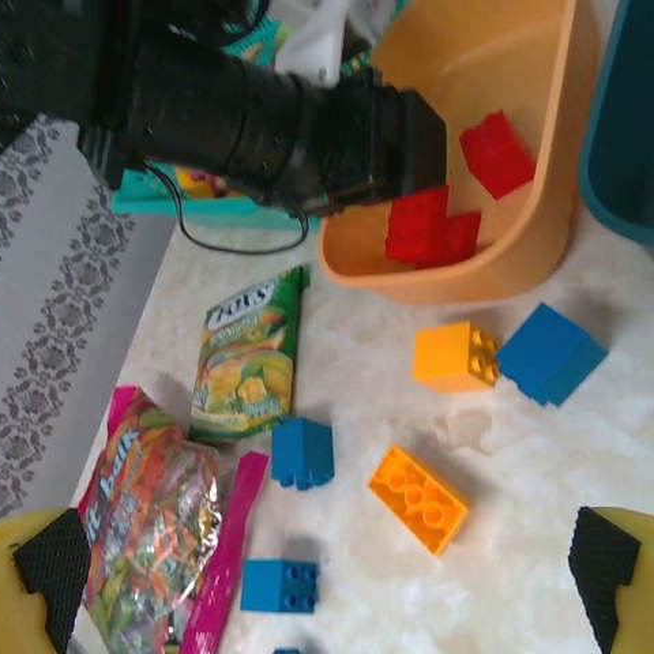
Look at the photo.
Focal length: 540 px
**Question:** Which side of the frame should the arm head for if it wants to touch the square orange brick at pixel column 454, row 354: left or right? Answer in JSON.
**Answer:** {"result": "right"}

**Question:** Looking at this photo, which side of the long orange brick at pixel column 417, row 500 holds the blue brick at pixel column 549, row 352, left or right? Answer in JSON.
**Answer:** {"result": "right"}

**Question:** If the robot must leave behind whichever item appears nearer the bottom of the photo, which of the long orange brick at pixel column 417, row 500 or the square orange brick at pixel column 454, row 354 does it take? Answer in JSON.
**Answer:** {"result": "the square orange brick"}

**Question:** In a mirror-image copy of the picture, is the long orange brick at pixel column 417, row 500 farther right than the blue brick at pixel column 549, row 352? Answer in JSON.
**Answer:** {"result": "yes"}

